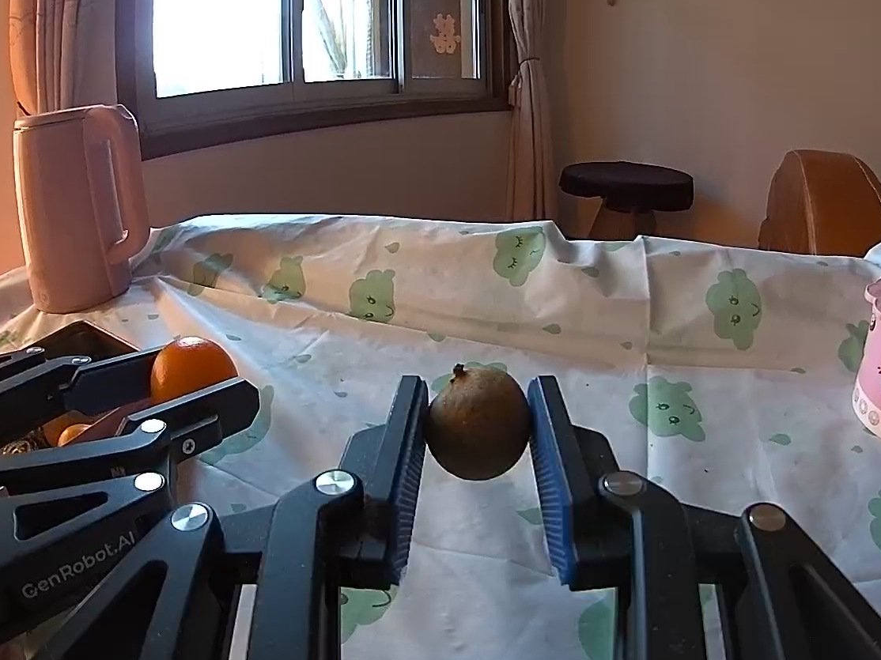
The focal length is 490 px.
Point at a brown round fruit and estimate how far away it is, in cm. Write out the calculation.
Location: (478, 421)
Endpoints: (437, 394), (525, 452)
Apparent span = sqrt((525 - 437)^2 + (452 - 394)^2) = 105 px
Physical span: about 2.4 cm
Distance = focal length * physical span / apparent span = 490 * 2.4 / 105 = 11.2 cm
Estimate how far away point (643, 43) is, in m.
2.14
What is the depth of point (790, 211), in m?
1.20
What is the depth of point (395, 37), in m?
1.76
